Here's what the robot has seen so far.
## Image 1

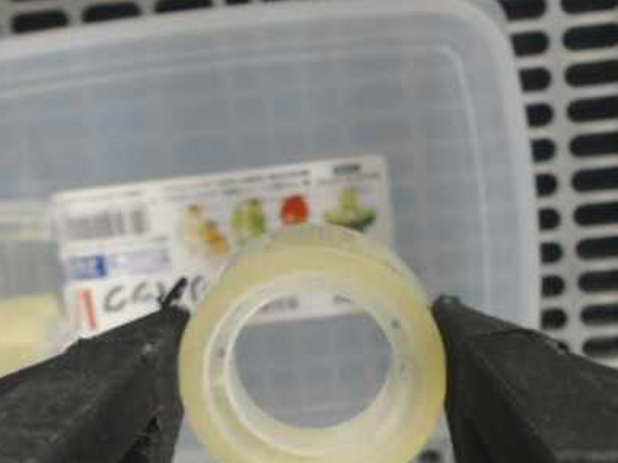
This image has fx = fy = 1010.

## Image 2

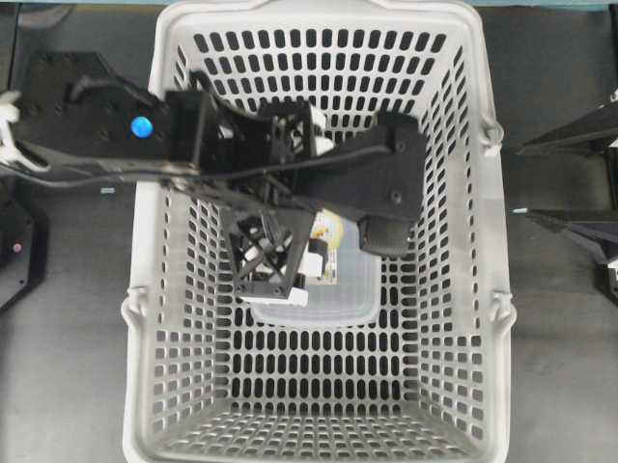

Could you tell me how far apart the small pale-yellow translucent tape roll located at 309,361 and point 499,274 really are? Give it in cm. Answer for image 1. 7.1
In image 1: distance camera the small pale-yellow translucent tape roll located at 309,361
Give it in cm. 34.5
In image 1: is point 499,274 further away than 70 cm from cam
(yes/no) no
